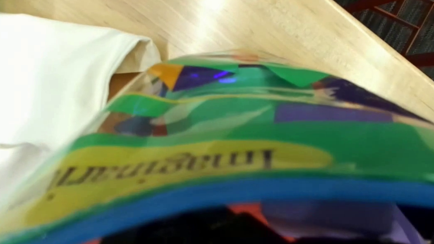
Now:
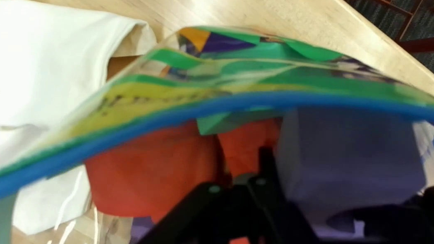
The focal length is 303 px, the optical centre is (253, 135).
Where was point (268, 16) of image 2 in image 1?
[275, 32]
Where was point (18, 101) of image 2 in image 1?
[18, 118]
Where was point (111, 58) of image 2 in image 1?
[113, 75]
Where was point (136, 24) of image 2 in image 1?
[139, 41]
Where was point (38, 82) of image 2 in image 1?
[38, 99]
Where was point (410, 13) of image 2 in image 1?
[416, 26]
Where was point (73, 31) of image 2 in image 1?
[75, 48]
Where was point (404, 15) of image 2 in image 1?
[410, 28]
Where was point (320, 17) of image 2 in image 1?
[328, 33]
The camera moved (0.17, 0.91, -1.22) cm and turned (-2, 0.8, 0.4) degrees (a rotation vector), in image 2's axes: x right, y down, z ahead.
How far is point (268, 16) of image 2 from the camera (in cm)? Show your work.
In image 1: (275, 32)
Lens distortion: small
Corrected for the turn = (275, 32) rotated by (2, -0.8, -0.4) degrees = (270, 20)
Parallax in y = 20 - 16 = 4 px, too small to triangulate
Estimated depth ≈ 32.1 cm
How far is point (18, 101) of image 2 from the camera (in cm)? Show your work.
In image 1: (18, 118)
Lens distortion: small
Corrected for the turn = (18, 118) rotated by (2, -0.8, -0.4) degrees = (10, 109)
Parallax in x = 10 - 18 = -8 px, too small to triangulate
Estimated depth ≈ 31.3 cm
